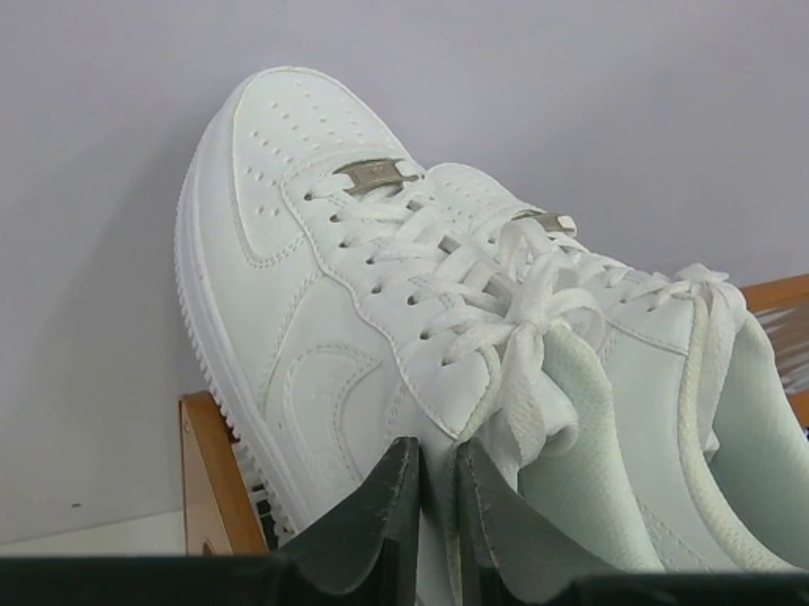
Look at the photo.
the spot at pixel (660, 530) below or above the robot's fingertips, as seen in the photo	Below
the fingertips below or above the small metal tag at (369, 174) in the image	Below
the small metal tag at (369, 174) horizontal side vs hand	Left
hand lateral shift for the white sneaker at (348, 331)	2.6 centimetres to the left
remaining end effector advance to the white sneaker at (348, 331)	4.3 centimetres
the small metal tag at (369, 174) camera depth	21.3 centimetres
